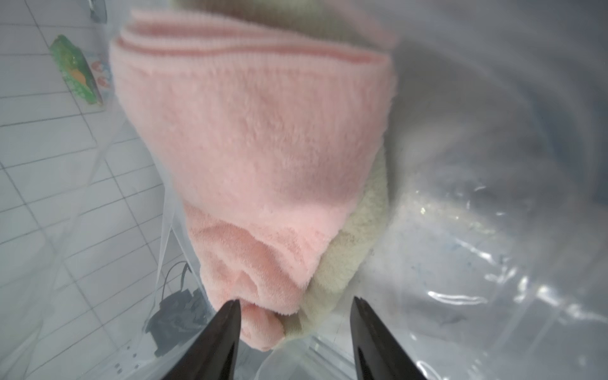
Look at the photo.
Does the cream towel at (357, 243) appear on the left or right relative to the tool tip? Right, that's it.
